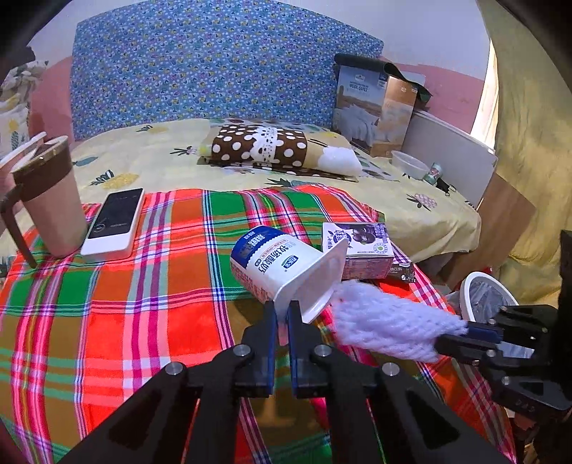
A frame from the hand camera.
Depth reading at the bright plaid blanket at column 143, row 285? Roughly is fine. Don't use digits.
one hundred seventy-three millimetres
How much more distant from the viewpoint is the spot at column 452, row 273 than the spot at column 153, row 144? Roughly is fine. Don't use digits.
two hundred ninety-one millimetres
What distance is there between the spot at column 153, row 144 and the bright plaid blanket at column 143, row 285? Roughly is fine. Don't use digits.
seven hundred ninety-two millimetres
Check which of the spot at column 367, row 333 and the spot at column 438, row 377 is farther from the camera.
the spot at column 438, row 377
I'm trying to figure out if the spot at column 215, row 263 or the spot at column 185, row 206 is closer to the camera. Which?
the spot at column 215, row 263
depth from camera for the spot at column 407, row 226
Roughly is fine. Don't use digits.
five hundred sixty-eight millimetres
